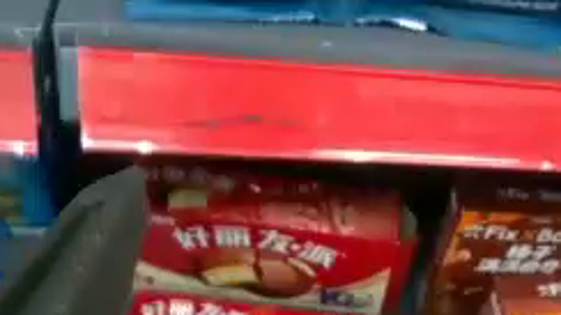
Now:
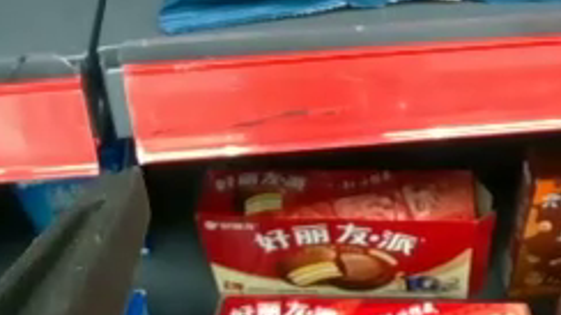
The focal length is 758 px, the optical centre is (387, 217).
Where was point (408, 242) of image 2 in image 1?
[328, 255]
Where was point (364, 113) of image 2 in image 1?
[319, 128]
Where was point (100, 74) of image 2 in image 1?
[52, 51]
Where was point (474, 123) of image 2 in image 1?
[424, 151]
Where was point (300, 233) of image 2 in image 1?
[220, 233]
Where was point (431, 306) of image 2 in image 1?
out of view
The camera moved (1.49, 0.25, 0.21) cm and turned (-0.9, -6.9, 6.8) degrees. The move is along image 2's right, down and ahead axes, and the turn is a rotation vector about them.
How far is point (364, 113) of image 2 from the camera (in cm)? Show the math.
In image 1: (319, 128)
Lens distortion: small
Corrected for the turn = (319, 128) rotated by (0.9, 6.9, -6.8) degrees = (399, 120)
Parallax in x = 399 - 364 = 35 px
Pixels from centre = 399 - 387 = 12 px
Depth = (focal length * move right - pixels from centre * move ahead) / parallax = (758 * 1.49 - 12 * 0.21) / 35 = (1129.42 - 2.52) / 35 = 1126.9 / 35 = 32.2 cm
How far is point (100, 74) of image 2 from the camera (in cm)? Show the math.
In image 1: (52, 51)
Lens distortion: small
Corrected for the turn = (52, 51) rotated by (0.9, 6.9, -6.8) degrees = (138, 80)
Parallax in x = 138 - 100 = 38 px
Pixels from centre = 138 - 387 = -249 px
Depth = (focal length * move right - pixels from centre * move ahead) / parallax = (758 * 1.49 - (-249) * 0.21) / 38 = (1129.42 - (-52.29)) / 38 = 1181.71 / 38 = 31.1 cm
